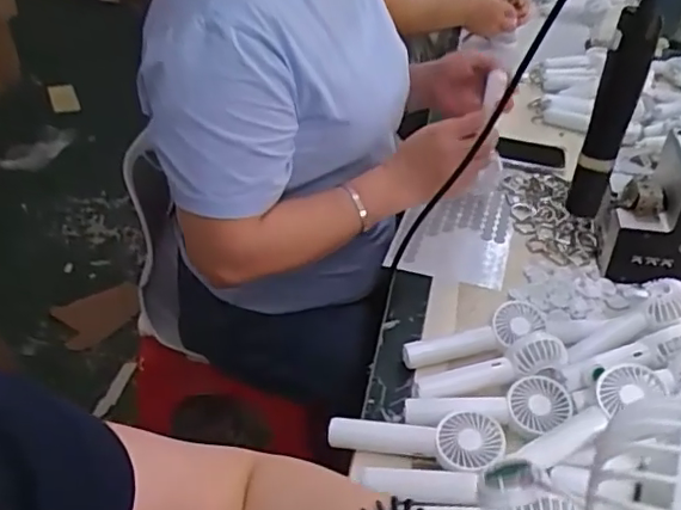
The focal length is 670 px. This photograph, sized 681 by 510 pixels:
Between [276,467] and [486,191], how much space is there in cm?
59.4

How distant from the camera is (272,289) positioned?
85.1 cm

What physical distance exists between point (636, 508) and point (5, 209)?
7.056ft

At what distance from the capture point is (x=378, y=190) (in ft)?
2.470

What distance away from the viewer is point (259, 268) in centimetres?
70.4

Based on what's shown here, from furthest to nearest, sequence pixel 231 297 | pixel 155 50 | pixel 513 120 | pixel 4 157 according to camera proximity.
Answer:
pixel 4 157 > pixel 513 120 > pixel 231 297 > pixel 155 50

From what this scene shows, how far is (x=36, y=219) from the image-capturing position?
2.014 m

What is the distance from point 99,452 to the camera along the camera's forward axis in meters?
0.309

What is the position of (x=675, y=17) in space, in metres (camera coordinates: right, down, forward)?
(0.634, -0.449, 1.262)

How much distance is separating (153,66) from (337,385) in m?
0.443

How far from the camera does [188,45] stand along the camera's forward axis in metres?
0.614

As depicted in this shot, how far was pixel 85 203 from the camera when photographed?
6.663 ft

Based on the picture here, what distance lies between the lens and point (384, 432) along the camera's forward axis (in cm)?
55.0

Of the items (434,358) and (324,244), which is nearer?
(434,358)

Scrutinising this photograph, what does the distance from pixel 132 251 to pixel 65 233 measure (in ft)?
0.717

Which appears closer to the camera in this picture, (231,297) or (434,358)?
(434,358)

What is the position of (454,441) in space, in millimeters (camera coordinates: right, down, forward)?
(93, 152, 534)

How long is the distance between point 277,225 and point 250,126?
10.3cm

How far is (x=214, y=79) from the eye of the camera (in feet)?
2.039

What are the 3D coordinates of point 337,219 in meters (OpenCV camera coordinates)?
(-0.002, -0.037, 0.715)

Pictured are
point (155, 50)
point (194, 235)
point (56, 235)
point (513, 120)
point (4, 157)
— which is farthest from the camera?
point (4, 157)

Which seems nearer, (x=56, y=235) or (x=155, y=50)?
(x=155, y=50)

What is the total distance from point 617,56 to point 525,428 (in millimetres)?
335
